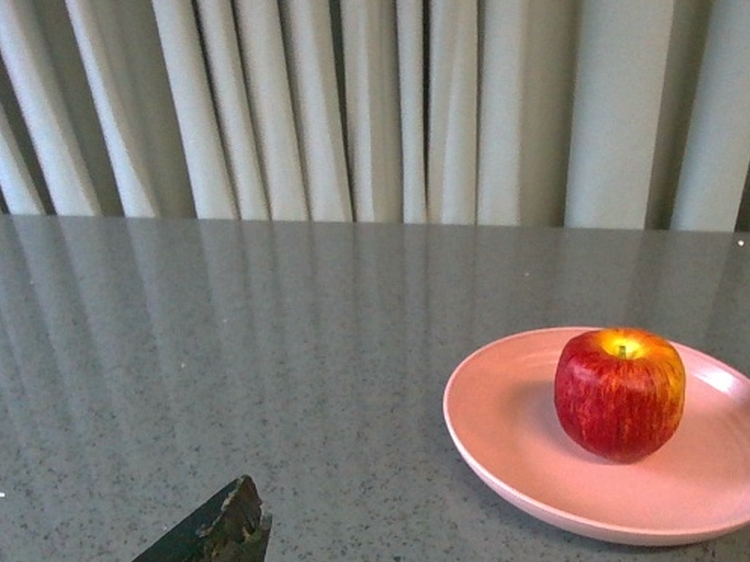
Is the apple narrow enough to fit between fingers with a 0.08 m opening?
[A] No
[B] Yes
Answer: [B]
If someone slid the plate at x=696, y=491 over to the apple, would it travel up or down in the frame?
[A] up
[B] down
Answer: [A]
